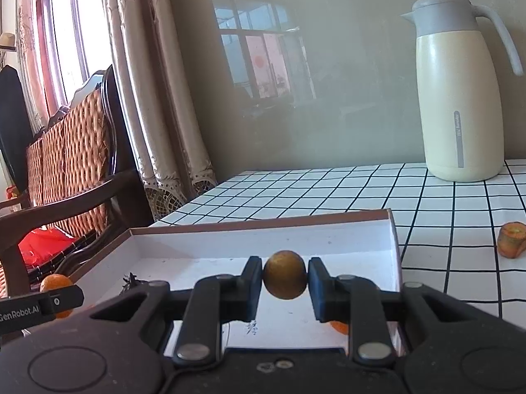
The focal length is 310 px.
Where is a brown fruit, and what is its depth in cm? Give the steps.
Pixel: (284, 272)
Opposite edges: (284, 250), (284, 299)
Size in the image = 299 - 250 = 49 px
Real size: about 2.1 cm
Distance = focal length * real size / size in the image = 310 * 2.1 / 49 = 13.3 cm
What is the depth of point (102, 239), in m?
0.731
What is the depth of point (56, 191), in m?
1.102
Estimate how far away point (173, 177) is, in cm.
69.6
